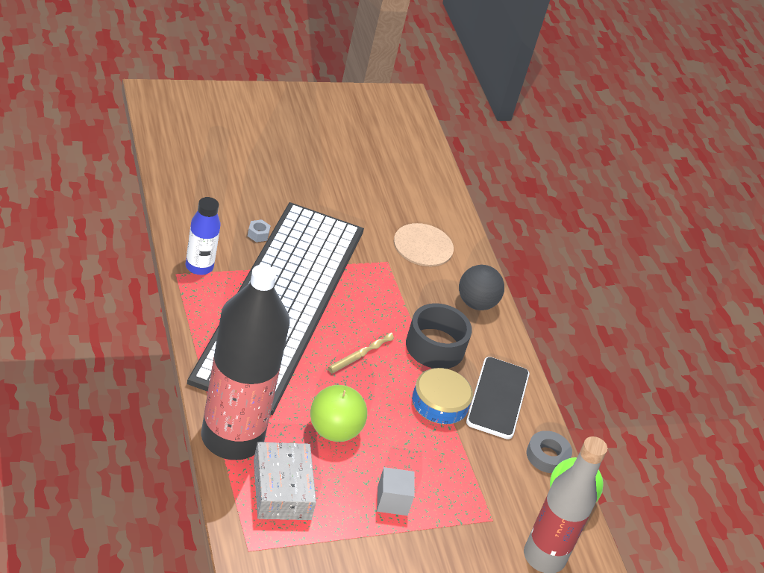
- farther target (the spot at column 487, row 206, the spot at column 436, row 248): spot at column 487, row 206
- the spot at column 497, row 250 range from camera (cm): 358
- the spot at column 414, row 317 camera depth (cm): 213
